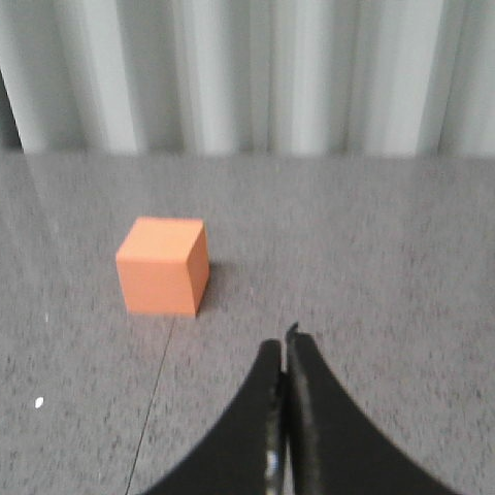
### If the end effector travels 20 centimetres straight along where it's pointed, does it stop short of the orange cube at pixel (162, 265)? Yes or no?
Yes.

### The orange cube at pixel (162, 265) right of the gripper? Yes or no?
No.

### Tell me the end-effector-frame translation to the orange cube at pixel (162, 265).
Left: 9.9 centimetres, down: 9.6 centimetres, forward: 27.7 centimetres.

